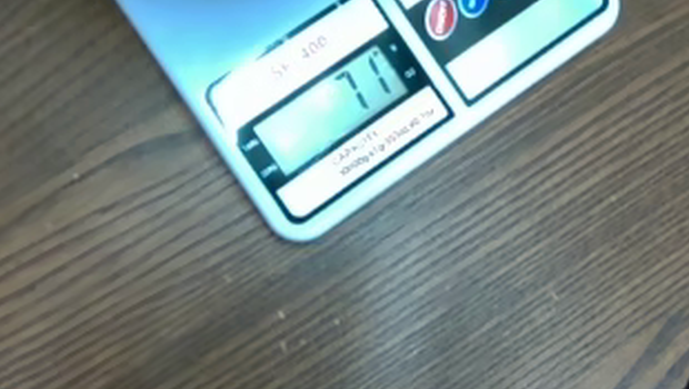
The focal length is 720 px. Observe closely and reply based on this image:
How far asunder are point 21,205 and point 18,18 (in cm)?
6.8

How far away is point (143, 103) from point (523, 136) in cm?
14.0

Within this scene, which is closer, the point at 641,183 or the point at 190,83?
the point at 190,83

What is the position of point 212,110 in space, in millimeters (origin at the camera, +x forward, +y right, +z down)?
(241, -44, -29)

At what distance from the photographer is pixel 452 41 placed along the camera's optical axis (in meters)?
0.250

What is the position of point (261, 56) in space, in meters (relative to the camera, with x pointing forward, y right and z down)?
(0.242, -0.028, -0.047)

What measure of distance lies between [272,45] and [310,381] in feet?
0.381

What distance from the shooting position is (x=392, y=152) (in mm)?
248

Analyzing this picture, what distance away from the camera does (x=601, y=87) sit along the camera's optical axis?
27.2 centimetres

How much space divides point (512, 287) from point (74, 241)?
156 mm

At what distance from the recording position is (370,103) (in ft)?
0.809

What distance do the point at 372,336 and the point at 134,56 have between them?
132mm

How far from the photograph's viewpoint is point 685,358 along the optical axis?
265mm

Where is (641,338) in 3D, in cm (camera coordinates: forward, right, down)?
(26.5, 10.7, 5.2)

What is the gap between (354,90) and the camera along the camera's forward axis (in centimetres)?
24.6

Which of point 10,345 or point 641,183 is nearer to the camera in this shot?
point 10,345

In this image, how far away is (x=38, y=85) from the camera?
257 millimetres

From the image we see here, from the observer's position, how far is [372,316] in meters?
0.258

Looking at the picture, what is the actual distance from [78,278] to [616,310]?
0.192 m

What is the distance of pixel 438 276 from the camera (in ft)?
0.857
